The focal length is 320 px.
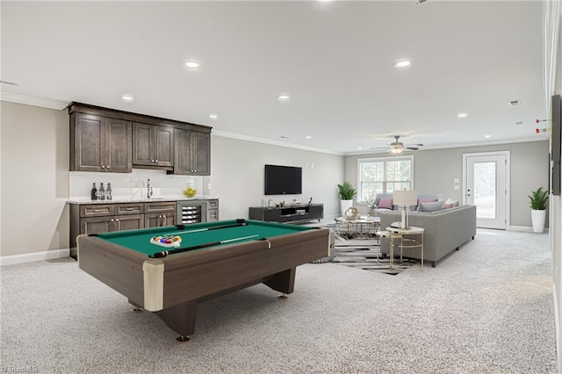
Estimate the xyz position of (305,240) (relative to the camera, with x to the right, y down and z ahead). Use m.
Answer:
(0.22, 0.48, 2.83)

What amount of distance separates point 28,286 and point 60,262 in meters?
1.17

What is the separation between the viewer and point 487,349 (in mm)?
2213

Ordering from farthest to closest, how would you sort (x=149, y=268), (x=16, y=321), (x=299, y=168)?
(x=299, y=168), (x=16, y=321), (x=149, y=268)

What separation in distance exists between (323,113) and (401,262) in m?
2.75

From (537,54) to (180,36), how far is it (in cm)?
332

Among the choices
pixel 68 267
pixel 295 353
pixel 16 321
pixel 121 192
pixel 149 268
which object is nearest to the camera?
pixel 149 268

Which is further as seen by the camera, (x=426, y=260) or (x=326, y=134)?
(x=326, y=134)

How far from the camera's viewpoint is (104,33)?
265 cm

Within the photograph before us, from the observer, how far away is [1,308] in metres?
2.92

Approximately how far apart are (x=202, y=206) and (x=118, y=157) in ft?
5.66

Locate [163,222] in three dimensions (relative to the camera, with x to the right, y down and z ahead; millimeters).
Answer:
(-2052, 622, 5543)

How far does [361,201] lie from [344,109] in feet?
21.2

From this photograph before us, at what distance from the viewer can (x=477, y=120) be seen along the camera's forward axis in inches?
236

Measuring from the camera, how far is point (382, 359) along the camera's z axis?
81.7 inches

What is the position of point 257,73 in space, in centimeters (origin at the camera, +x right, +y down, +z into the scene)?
(-26, -128, 357)

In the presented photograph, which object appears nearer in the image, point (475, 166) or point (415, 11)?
point (415, 11)

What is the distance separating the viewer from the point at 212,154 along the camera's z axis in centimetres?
702

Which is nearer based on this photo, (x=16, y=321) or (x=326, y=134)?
(x=16, y=321)

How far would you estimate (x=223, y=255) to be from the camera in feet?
6.82

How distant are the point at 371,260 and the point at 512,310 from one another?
2051 mm

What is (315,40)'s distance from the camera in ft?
9.07

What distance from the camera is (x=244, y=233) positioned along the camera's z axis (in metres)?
3.15
